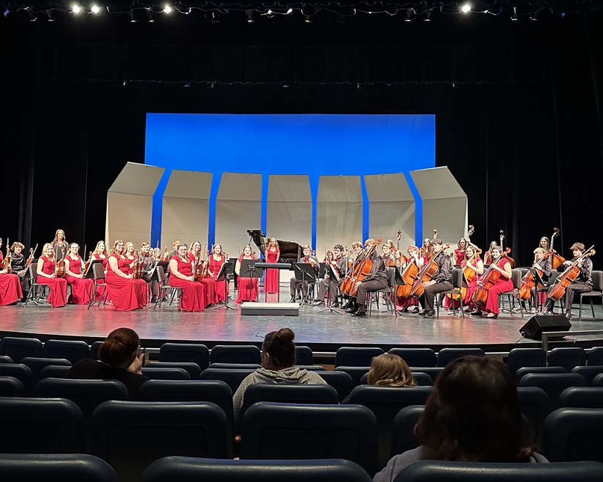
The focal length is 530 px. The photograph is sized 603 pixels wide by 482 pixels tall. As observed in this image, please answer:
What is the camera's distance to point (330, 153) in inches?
671

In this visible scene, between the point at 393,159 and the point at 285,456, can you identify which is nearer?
the point at 285,456

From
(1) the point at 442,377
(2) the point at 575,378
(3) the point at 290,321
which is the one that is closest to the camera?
(1) the point at 442,377

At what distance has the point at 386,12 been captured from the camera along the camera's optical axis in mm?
10677

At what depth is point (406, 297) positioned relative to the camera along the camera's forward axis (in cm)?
1005

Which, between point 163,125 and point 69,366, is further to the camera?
point 163,125

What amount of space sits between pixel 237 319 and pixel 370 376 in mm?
6084

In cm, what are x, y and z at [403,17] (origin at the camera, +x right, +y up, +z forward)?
(217, 475, 1115)

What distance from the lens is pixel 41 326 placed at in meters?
7.26

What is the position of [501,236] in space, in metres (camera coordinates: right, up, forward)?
(4.21, 0.10, 11.15)

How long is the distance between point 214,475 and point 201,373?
8.60ft

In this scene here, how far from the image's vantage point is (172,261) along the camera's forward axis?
9806 mm

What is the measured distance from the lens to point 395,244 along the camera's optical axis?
52.5ft

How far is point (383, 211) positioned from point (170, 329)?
10.1m

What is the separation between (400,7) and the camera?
9.41 metres

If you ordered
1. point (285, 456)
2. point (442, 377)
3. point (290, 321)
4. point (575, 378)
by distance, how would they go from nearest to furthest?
1. point (442, 377)
2. point (285, 456)
3. point (575, 378)
4. point (290, 321)

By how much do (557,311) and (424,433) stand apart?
34.1 feet

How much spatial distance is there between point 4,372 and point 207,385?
4.60 ft

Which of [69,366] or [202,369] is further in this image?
[202,369]

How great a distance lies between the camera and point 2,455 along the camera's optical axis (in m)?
0.98

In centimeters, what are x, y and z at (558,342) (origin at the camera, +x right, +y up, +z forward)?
(321, -127, 666)

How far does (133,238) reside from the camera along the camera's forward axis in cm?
1569

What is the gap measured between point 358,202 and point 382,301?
427cm
